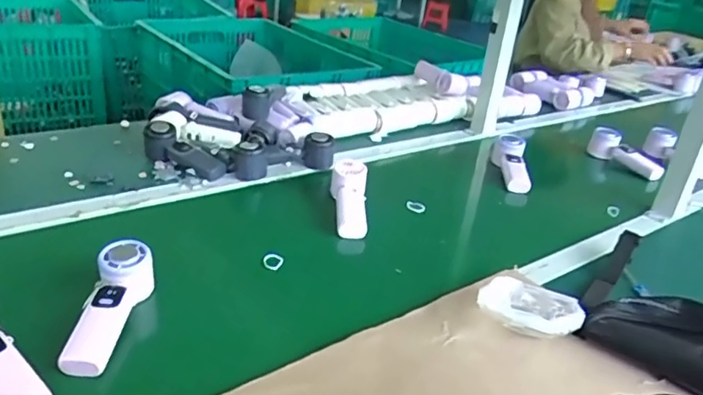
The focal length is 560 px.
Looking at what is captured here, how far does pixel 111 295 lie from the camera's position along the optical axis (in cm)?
60.3

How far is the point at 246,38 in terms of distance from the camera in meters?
1.796

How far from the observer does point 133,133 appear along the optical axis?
3.557 ft

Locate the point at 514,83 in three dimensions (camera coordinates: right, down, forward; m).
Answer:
(0.450, -0.316, 1.560)

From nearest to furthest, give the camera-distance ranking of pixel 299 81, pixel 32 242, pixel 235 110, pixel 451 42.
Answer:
pixel 32 242 → pixel 235 110 → pixel 299 81 → pixel 451 42

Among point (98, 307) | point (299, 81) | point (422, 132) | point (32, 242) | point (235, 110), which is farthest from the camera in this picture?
point (299, 81)

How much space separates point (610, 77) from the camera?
5.961 ft

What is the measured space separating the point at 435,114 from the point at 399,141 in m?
0.146

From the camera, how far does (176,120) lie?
1.029m

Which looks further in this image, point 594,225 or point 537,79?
point 537,79

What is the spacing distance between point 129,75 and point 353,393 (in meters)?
1.574

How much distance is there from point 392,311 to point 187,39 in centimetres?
122.1

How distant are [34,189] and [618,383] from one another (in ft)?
2.705

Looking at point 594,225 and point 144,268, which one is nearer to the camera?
point 144,268

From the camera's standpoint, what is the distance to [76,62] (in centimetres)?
157.5

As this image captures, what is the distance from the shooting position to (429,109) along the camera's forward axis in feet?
4.173

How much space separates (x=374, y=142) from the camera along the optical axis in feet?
3.850

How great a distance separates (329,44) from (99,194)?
99.7 cm

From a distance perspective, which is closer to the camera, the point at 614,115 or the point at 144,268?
the point at 144,268

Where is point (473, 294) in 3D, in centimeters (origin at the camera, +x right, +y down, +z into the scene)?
(14.9, 11.8, 68.9)

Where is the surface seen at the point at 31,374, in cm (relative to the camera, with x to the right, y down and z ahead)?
(-29.0, 16.0, 51.1)

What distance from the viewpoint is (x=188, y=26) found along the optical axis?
173.0 cm

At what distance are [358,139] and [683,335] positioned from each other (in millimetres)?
684
